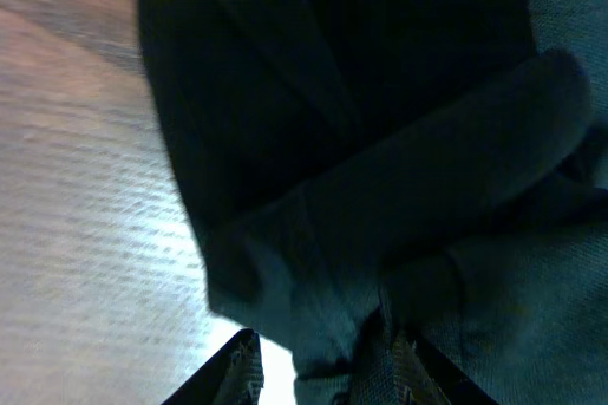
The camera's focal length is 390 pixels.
The vertical component of the fabric at x=394, y=167's offset from the gripper axis, in the wrist image, is 4 centimetres up.
In the photo, the fabric at x=394, y=167 is found to the right of the gripper.
